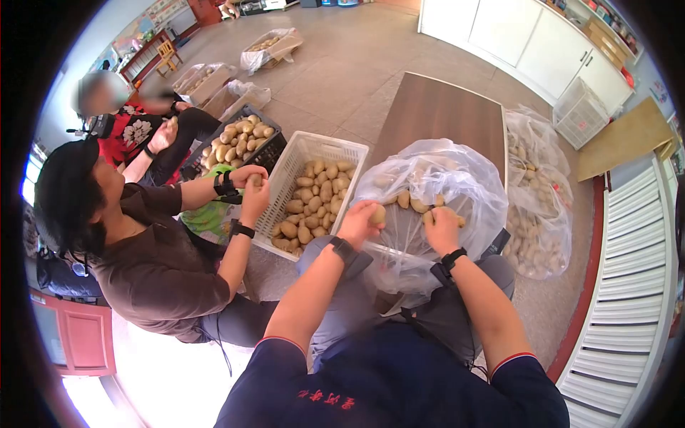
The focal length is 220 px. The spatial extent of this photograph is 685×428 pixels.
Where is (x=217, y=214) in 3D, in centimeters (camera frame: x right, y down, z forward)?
(-47.7, -3.2, 63.3)

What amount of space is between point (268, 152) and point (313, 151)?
196 millimetres

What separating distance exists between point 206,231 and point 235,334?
373 millimetres

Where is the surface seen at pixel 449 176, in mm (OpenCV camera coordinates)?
(269, -141, 600)

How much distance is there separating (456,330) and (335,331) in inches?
11.79

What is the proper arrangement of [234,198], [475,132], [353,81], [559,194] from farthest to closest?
1. [353,81]
2. [559,194]
3. [475,132]
4. [234,198]

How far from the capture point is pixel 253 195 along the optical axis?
1.780 feet

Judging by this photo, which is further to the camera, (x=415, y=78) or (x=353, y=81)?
(x=353, y=81)

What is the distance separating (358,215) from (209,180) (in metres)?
0.466

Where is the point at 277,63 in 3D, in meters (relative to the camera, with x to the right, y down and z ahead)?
(-0.662, -1.312, 1.341)

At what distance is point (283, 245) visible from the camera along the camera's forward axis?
0.818 m

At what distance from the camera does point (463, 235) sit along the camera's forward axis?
627 millimetres

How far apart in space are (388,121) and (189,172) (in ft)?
3.108

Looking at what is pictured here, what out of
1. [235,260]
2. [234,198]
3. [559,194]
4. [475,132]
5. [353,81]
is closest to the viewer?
[235,260]

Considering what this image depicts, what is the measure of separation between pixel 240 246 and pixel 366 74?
1378mm

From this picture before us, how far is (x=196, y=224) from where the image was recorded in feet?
1.940

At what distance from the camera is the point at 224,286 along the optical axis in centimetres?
42.5

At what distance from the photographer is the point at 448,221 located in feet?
1.764

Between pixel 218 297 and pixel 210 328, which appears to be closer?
pixel 218 297

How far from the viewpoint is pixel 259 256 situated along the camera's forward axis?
3.108ft

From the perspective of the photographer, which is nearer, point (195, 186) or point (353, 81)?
point (195, 186)

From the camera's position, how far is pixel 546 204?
87.6 centimetres

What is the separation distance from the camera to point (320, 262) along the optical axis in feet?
1.449
